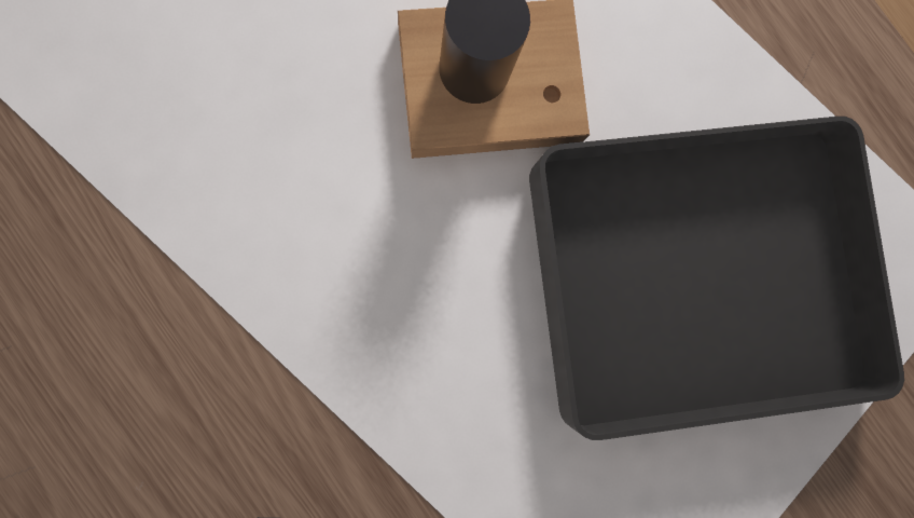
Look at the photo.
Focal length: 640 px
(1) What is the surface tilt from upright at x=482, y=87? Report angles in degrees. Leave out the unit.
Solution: 0
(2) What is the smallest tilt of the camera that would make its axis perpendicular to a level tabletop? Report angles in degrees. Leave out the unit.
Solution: 6
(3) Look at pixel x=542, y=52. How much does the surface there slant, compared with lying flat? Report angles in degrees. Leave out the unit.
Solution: 0
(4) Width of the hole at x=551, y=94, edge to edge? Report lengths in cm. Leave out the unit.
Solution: 0.8
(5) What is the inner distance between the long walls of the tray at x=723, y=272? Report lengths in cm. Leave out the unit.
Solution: 11.4
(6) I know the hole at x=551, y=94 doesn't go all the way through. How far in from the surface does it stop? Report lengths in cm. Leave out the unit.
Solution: 0.4
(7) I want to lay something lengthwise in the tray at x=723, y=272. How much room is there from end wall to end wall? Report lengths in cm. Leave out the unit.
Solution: 13.5
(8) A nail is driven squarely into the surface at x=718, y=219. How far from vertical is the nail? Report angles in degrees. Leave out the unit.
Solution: 0
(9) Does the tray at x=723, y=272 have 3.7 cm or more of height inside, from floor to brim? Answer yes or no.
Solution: No
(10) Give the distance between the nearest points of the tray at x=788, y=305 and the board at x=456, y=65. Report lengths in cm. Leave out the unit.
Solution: 0.5
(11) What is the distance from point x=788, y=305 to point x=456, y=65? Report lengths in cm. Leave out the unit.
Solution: 17.9
